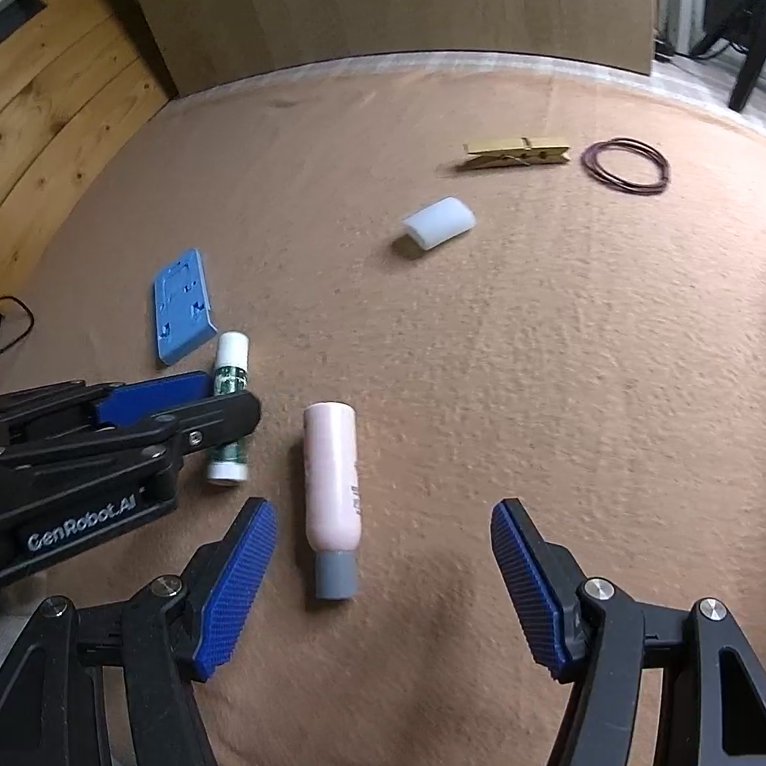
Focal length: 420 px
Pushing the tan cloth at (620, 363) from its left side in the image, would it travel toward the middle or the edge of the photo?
the edge
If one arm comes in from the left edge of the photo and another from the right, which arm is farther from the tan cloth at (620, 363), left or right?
left
